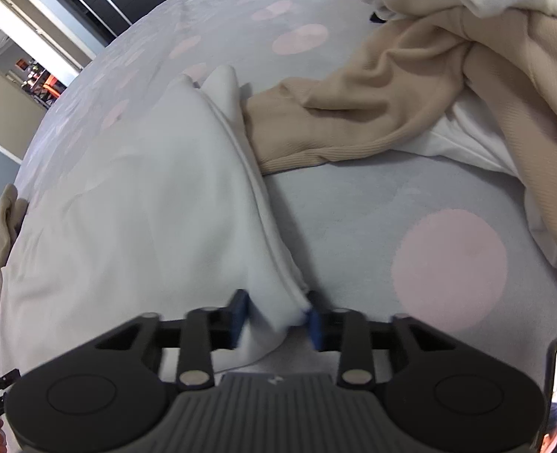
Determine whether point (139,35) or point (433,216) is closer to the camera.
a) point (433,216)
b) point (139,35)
a
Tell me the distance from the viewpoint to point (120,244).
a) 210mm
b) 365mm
a
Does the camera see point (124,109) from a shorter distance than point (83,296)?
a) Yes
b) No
b
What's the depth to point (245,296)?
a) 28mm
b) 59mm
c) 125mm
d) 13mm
c
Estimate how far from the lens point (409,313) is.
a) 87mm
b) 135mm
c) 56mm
b
